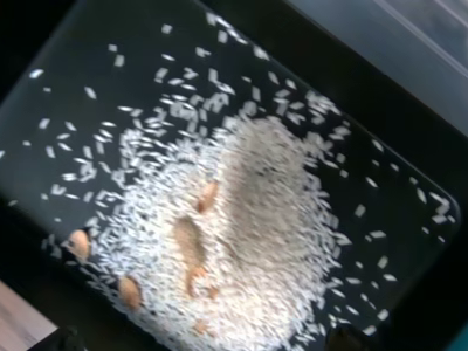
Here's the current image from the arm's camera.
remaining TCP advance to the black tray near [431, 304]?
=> 0.083 metres
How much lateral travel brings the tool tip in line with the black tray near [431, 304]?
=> right 0.119 metres
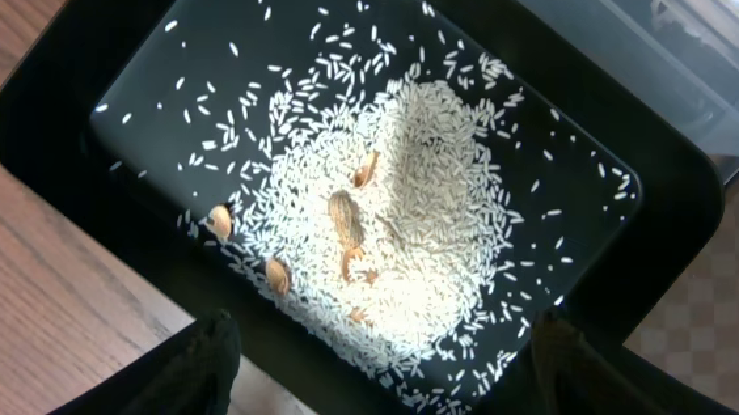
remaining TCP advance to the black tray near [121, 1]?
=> 0.134 metres
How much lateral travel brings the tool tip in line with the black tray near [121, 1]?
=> left 0.116 metres
